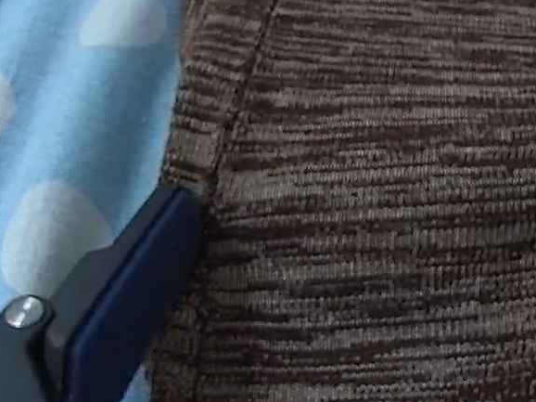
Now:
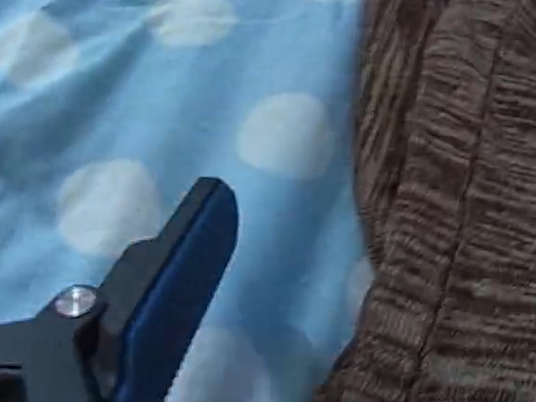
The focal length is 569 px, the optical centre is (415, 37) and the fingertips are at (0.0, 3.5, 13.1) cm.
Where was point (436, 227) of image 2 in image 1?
[231, 47]
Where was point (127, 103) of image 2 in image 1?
out of view
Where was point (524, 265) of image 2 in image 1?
[338, 69]
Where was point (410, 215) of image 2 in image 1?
[205, 42]
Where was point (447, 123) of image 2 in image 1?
out of view
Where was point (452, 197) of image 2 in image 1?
[253, 19]
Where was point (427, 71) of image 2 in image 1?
out of view
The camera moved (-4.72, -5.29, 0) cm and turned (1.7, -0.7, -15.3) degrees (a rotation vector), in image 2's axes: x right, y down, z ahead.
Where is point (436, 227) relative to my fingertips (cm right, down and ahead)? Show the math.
In image 1: (231, 47)
Lens distortion: small
Corrected for the turn = (231, 47) rotated by (-1.7, 0.7, 15.3) degrees = (240, 16)
Disparity in y = 16 - 227 = -211 px
Pixels from centre = 16 - 37 = -21 px
Depth = (focal length × move down - pixels from centre × move ahead) / disparity = (569 × (-5.29) - (-21) × 0) / (-211) = (-3010.01 - 0) / (-211) = -3010.01 / (-211) = 14.3 cm
Right of the camera ≈ 0.5 cm
Down from the camera ≈ 5.0 cm
Offset = (right, down, depth) - fingertips = (0.5, 5.0, 14.3) - (0.0, 3.5, 13.1) = (0.5, 1.5, 1.2) cm
Would closing now pinch that exact spot? maybe
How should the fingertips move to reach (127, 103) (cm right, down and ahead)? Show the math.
In image 1: out of view, so can't triangulate
Depth ≈ 14.8 cm
Right of the camera ≈ -8.3 cm
Down from the camera ≈ 1.9 cm
Offset = (right, down, depth) - fingertips = (-8.3, 1.9, 14.8) - (0.0, 3.5, 13.1) = (-8.3, -1.6, 1.7) cm
Would closing now pinch that exact spot? no
